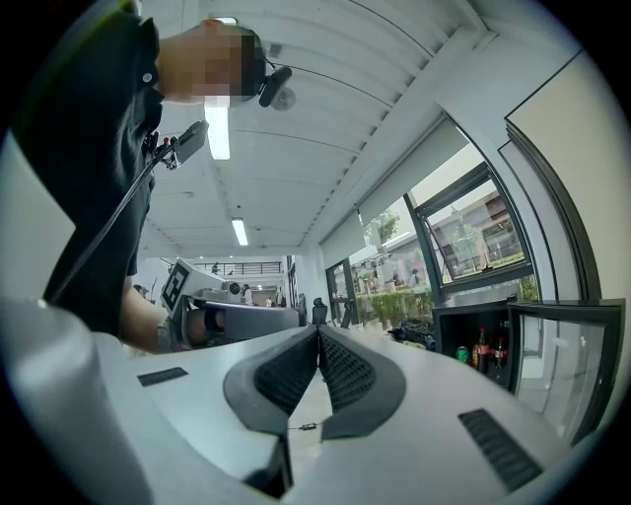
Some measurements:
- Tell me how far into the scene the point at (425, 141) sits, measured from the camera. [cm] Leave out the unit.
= 114.6
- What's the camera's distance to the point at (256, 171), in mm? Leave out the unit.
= 1769
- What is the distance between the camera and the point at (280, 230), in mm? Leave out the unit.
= 3454
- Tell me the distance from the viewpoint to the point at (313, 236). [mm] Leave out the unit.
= 3556
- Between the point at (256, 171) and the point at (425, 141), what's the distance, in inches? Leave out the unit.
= 80.4
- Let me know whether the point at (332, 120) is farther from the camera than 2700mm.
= no
